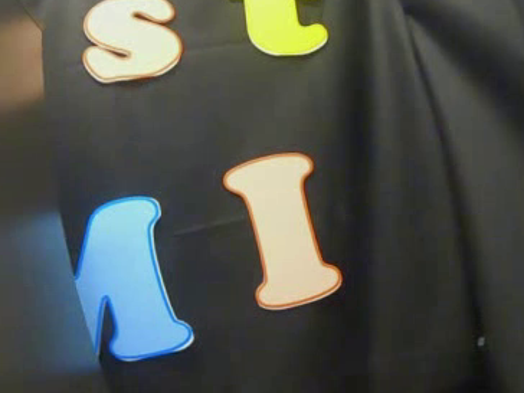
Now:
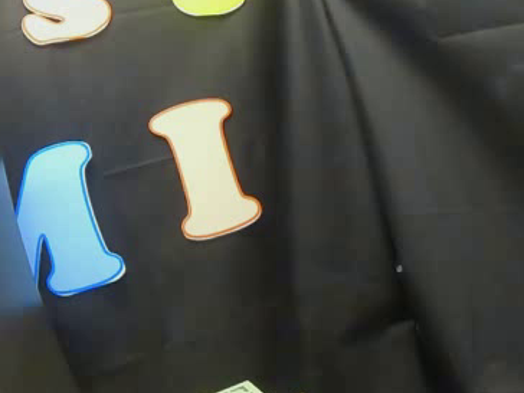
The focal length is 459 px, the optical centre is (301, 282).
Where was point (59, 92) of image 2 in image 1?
[125, 139]
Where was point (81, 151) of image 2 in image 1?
[148, 208]
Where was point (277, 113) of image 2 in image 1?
[361, 171]
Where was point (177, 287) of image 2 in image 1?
[247, 356]
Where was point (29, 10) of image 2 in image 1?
[91, 42]
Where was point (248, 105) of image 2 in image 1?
[330, 162]
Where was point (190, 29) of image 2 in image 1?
[268, 71]
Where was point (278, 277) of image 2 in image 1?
[354, 347]
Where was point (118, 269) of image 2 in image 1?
[186, 338]
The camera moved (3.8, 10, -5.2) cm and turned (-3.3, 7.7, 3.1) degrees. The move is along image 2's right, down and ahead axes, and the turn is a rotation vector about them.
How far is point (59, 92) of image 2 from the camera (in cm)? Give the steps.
Match in image 1: (125, 139)
Lens distortion: too large to triangulate
Depth by eye ≈ 69.8 cm
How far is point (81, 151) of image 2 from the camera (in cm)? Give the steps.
Match in image 1: (148, 208)
Lens distortion: too large to triangulate
Depth by eye ≈ 72.5 cm
